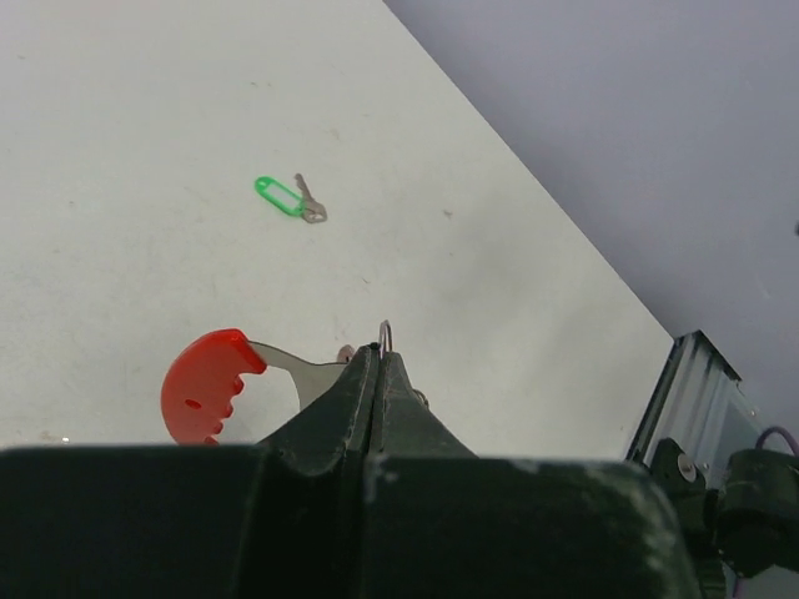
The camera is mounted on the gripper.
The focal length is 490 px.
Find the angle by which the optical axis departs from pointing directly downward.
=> roughly 39°
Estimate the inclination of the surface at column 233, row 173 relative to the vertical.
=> roughly 90°
